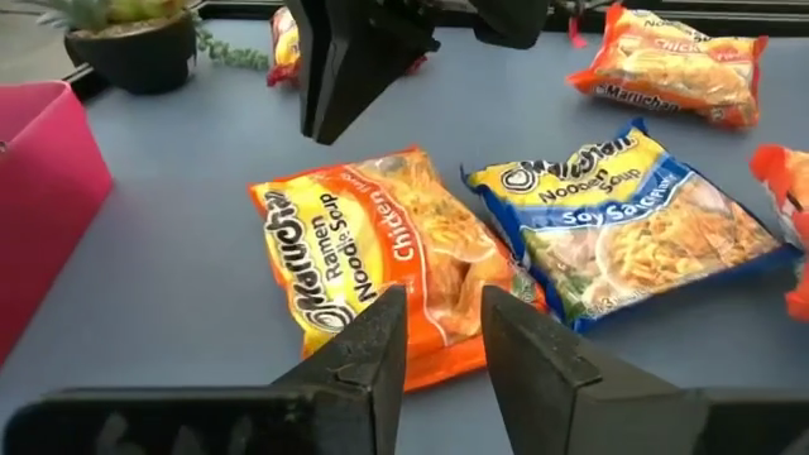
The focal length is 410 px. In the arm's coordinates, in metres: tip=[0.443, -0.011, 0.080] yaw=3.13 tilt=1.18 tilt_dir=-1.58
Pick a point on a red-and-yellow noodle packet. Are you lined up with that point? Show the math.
Red-and-yellow noodle packet: pixel (369, 229)
Where the gripper would land if lowered straight down: (436, 425)
Offset right in the image ≈ -0.029 m
Offset up in the image ≈ 0.075 m
Image right, in the arm's axes = (cos(yaw), sin(yaw)) = (cos(3.13), sin(3.13)) = (-1.000, 0.012)
Image up, in the arm's axes = (-sin(yaw), cos(yaw)) = (-0.012, -1.000)
Move = offset right * image right + offset up * image up = -0.029 * (-1.000, 0.012) + 0.075 * (-0.012, -1.000) = (0.028, -0.075) m
New position = tip + move = (0.443, -0.011) + (0.028, -0.075) = (0.471, -0.086) m
Distance to move = sqrt(0.028^2 + (-0.075)^2) = 0.080 m
Lined up (within 0.02 m)? 0.080 >= 0.02, so no
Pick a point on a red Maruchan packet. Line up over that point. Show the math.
Red Maruchan packet: pixel (779, 163)
Where the gripper would land if lowered straight down: (436, 425)
Offset right in the image ≈ 0.172 m
Offset up in the image ≈ 0.102 m
Image right, in the arm's axes = (cos(yaw), sin(yaw)) = (cos(3.13), sin(3.13)) = (-1.000, 0.012)
Image up, in the arm's axes = (-sin(yaw), cos(yaw)) = (-0.012, -1.000)
Move = offset right * image right + offset up * image up = 0.172 * (-1.000, 0.012) + 0.102 * (-0.012, -1.000) = (-0.173, -0.100) m
New position = tip + move = (0.443, -0.011) + (-0.173, -0.100) = (0.270, -0.111) m
Distance to move = sqrt((-0.173)^2 + (-0.100)^2) = 0.200 m
Already lined up (within 0.02 m)? 0.200 >= 0.02, so no
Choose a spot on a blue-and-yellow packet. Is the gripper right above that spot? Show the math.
Blue-and-yellow packet: pixel (622, 228)
Where the gripper would land if lowered straight down: (436, 425)
Offset right in the image ≈ 0.092 m
Offset up in the image ≈ 0.078 m
Image right, in the arm's axes = (cos(yaw), sin(yaw)) = (cos(3.13), sin(3.13)) = (-1.000, 0.012)
Image up, in the arm's axes = (-sin(yaw), cos(yaw)) = (-0.012, -1.000)
Move = offset right * image right + offset up * image up = 0.092 * (-1.000, 0.012) + 0.078 * (-0.012, -1.000) = (-0.093, -0.077) m
New position = tip + move = (0.443, -0.011) + (-0.093, -0.077) = (0.350, -0.088) m
Distance to move = sqrt((-0.093)^2 + (-0.077)^2) = 0.121 m
Lined up (within 0.02 m)? 0.121 >= 0.02, so no
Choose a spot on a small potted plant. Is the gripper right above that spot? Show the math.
Small potted plant: pixel (130, 36)
Where the gripper would land if lowered straight down: (436, 425)
Offset right in the image ≈ -0.238 m
Offset up in the image ≈ 0.284 m
Image right, in the arm's axes = (cos(yaw), sin(yaw)) = (cos(3.13), sin(3.13)) = (-1.000, 0.012)
Image up, in the arm's axes = (-sin(yaw), cos(yaw)) = (-0.012, -1.000)
Move = offset right * image right + offset up * image up = -0.238 * (-1.000, 0.012) + 0.284 * (-0.012, -1.000) = (0.235, -0.287) m
New position = tip + move = (0.443, -0.011) + (0.235, -0.287) = (0.678, -0.298) m
Distance to move = sqrt(0.235^2 + (-0.287)^2) = 0.371 m
Lined up (within 0.02 m)? 0.371 >= 0.02, so no
